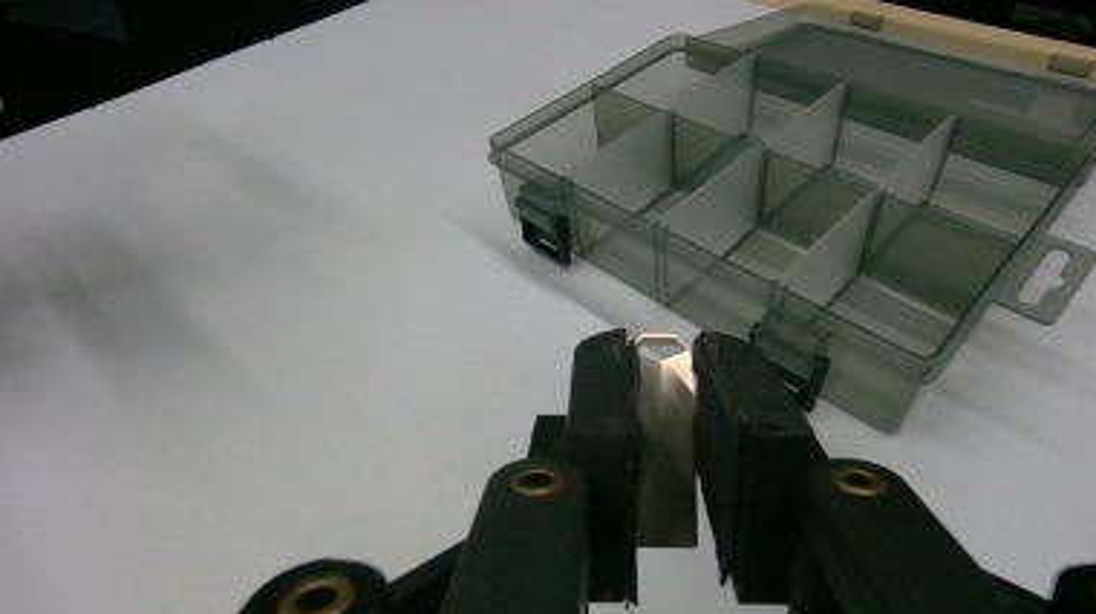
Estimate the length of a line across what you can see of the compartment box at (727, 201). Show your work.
Real size ≈ 22.0 cm
Edges: (493, 160), (1089, 266)
Apparent size = √((1089 - 493)² + (266 - 160)²) = 605 px
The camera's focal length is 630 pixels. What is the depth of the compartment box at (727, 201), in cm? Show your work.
Distance from the camera = focal length · real size / apparent size = 630 · 22.0 / 605 = 22.9 cm
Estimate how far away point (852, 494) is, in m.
0.07
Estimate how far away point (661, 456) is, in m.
0.09
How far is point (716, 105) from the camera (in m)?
0.30
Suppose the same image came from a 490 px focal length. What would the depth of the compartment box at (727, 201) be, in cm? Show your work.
Distance from the camera = focal length · real size / apparent size = 490 · 22.0 / 605 = 17.8 cm
